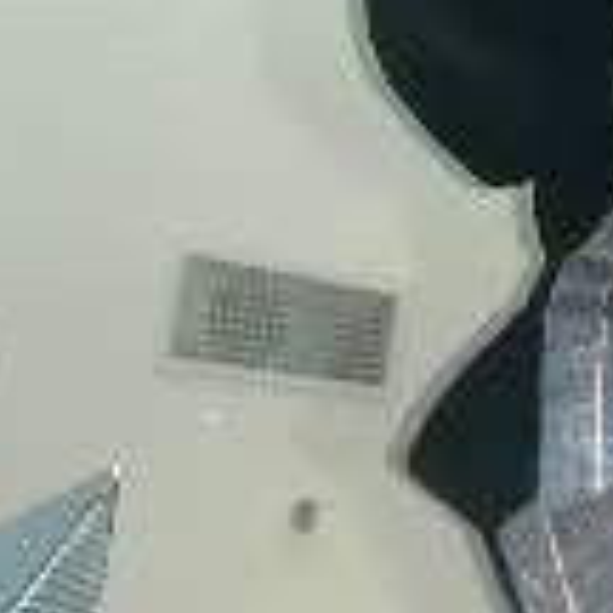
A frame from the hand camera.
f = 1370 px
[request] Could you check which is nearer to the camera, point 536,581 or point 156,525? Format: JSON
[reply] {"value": "point 156,525"}
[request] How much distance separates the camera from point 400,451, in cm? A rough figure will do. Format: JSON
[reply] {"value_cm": 31}
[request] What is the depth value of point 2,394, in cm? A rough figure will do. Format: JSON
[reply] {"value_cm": 27}
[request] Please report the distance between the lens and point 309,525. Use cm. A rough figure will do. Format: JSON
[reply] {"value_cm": 30}
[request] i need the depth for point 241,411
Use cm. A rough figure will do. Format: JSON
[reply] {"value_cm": 29}
